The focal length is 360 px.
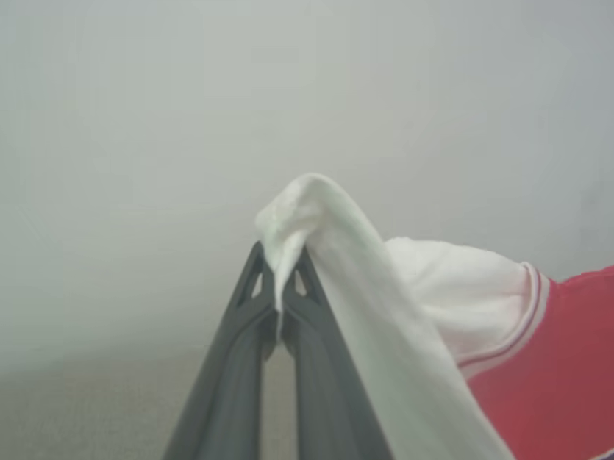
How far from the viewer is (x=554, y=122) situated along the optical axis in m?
0.653

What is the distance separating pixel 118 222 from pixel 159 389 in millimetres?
252

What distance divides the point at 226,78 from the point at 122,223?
0.842ft

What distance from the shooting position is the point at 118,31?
1.413 feet

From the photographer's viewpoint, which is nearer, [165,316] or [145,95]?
[145,95]

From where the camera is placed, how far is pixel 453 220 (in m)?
0.673

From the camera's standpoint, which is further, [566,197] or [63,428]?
[566,197]

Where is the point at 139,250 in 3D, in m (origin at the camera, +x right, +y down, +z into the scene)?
(-0.255, 0.032, 0.541)

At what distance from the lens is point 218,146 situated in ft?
1.681

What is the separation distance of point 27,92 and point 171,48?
18.7 centimetres

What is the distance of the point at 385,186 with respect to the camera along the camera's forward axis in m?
0.607

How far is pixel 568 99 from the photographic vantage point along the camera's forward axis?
0.643 m

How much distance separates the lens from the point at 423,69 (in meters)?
0.551

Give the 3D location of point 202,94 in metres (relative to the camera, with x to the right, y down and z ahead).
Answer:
(-0.142, -0.184, 0.481)

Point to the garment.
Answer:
[600, 352]

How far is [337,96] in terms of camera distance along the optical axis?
0.531 metres

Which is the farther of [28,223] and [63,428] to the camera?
[28,223]

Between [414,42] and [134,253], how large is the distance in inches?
20.68
